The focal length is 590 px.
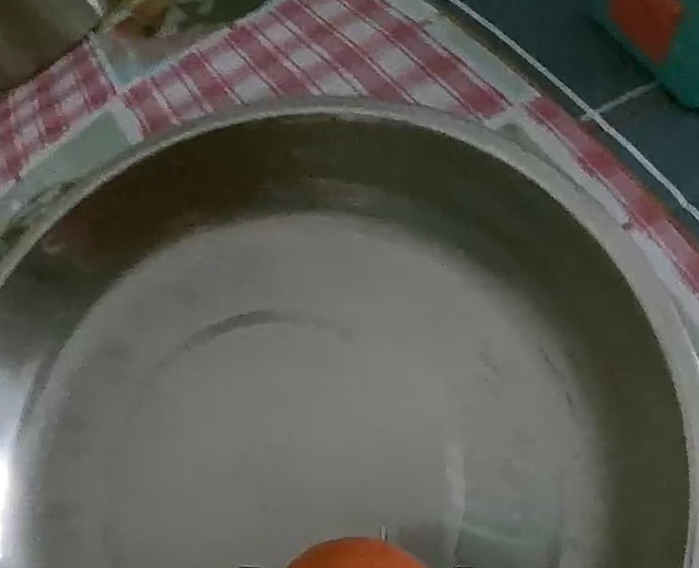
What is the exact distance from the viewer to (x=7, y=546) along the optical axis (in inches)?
6.12

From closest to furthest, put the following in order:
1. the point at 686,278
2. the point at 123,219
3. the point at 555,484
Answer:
the point at 555,484, the point at 686,278, the point at 123,219

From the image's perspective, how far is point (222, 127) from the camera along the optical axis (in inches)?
7.09

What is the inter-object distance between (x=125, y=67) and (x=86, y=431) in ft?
0.595

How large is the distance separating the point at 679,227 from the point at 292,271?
0.417ft

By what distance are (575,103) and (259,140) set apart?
0.375 feet

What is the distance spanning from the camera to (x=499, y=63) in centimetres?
21.5

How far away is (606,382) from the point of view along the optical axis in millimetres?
137

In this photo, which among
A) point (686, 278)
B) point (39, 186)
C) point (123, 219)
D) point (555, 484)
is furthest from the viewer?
point (39, 186)

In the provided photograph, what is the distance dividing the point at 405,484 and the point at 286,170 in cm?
10.3

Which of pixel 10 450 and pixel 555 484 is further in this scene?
pixel 10 450

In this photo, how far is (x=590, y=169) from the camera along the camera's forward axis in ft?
0.609

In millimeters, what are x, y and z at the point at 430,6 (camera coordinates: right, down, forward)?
(35, -126, 238)

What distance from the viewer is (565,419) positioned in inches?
5.64

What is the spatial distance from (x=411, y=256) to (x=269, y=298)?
4.6 cm

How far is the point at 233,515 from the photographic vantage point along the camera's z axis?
0.507 ft

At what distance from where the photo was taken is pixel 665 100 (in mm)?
197

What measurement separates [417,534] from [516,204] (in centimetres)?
9.3

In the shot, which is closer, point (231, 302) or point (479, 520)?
point (479, 520)

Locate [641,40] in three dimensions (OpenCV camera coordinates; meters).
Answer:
(0.110, -0.102, 0.195)

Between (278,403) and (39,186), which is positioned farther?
(39,186)

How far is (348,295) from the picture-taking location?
0.177 metres

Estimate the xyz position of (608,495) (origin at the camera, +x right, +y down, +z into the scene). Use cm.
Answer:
(6.5, 5.0, 12.8)
